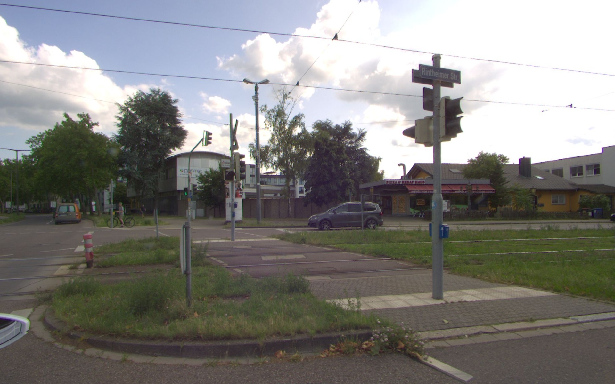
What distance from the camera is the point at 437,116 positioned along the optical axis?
488cm

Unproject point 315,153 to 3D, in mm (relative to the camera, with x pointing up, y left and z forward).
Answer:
(4194, -746, 30850)

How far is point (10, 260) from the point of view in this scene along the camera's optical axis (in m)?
8.96

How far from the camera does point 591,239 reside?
1356cm

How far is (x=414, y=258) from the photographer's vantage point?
8.71 m

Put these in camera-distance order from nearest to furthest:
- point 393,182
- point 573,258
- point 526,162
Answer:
point 573,258, point 393,182, point 526,162

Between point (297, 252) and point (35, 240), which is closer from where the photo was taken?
point (297, 252)

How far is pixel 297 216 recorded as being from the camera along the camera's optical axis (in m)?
37.1

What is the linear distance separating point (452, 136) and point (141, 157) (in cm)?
4734

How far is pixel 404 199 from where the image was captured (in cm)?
3535

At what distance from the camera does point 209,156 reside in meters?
49.7

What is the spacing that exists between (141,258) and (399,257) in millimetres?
7111

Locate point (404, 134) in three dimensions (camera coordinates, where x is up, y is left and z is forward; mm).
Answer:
(1046, -1646, 5361)

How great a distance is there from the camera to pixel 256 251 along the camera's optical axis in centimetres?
1025

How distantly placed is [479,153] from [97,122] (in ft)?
154

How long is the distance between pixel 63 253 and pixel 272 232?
31.3 feet

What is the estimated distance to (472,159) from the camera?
37326mm

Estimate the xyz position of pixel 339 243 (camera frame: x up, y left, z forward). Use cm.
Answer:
(-170, -122, 1211)

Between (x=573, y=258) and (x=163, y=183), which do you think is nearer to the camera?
(x=573, y=258)

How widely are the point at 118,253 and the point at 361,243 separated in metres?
8.48

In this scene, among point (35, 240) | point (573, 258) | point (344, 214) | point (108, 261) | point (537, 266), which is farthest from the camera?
point (344, 214)

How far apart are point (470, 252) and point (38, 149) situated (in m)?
69.7

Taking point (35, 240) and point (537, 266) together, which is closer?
point (537, 266)
